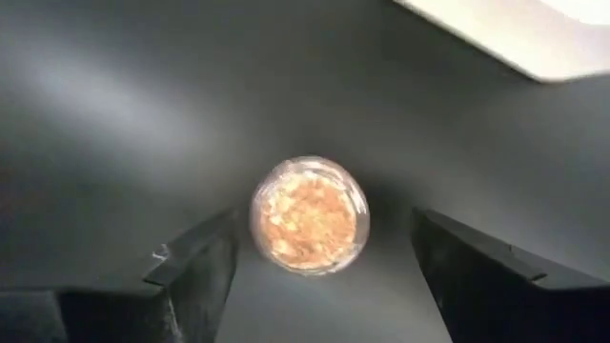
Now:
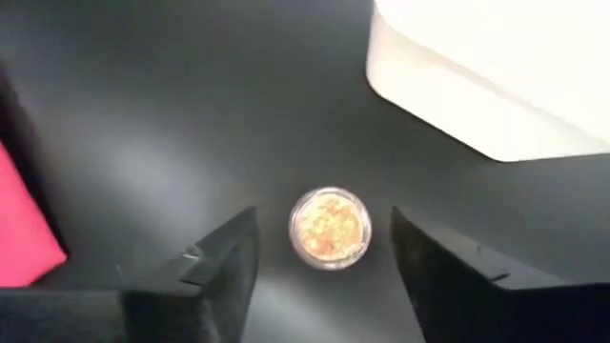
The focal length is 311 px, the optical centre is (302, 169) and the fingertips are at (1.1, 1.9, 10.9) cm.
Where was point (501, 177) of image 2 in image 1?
[548, 106]
